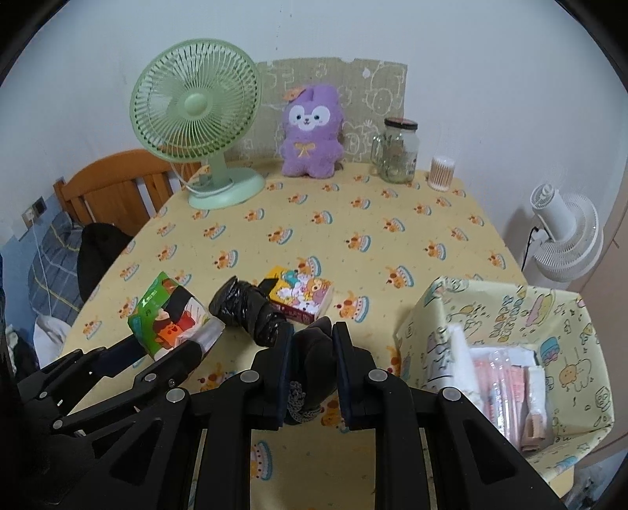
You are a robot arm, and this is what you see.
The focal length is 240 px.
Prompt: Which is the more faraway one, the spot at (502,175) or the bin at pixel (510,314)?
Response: spot at (502,175)

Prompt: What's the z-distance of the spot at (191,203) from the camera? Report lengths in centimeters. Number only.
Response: 45.2

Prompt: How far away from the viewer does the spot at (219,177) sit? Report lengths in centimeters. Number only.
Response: 45.6

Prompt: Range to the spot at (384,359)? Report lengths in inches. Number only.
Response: 8.5

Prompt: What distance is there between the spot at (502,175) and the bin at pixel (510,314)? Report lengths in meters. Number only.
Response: 0.610

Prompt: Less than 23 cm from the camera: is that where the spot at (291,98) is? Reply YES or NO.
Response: NO

